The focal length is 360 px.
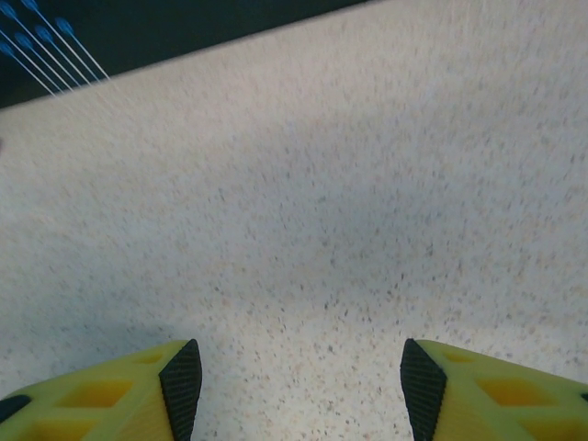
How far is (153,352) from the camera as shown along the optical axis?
8.2 cm

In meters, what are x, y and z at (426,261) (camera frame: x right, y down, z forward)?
(0.098, 0.028, 0.267)

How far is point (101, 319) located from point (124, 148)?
0.727 ft

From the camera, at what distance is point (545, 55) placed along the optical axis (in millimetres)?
326

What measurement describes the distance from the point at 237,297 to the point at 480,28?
0.361m

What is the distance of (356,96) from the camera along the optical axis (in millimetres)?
372

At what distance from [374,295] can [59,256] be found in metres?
0.340

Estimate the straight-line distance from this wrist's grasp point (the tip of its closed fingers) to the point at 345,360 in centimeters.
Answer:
17.1

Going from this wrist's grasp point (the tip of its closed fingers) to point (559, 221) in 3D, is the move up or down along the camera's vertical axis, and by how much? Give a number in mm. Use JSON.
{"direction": "up", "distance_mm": 36}

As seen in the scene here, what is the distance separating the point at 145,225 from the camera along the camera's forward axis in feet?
1.220

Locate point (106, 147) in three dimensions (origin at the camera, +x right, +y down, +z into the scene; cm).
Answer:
(-24.5, -9.9, 46.3)

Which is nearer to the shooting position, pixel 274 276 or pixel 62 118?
pixel 274 276

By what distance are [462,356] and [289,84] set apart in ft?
1.271

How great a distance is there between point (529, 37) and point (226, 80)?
1.090 ft

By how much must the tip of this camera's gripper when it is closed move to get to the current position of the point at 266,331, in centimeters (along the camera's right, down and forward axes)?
(-2.3, 4.8, 18.4)

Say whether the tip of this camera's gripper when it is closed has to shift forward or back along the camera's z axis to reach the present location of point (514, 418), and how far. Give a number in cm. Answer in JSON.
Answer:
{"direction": "back", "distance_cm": 3.8}

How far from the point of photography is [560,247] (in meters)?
0.243

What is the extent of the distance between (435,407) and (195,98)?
0.460 meters

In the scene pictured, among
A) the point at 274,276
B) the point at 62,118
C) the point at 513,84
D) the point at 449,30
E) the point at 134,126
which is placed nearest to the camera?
the point at 274,276

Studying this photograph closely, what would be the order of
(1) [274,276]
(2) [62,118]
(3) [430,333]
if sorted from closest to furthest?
1. (3) [430,333]
2. (1) [274,276]
3. (2) [62,118]

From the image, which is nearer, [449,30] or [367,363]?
[367,363]

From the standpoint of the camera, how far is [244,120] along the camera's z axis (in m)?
0.406

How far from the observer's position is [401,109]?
34.5 centimetres

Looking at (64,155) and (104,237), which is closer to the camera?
(104,237)

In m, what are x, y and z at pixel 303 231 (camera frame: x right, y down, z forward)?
(0.007, 0.007, 0.311)

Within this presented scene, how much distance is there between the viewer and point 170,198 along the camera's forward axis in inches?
14.97

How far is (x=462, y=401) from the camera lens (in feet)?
0.198
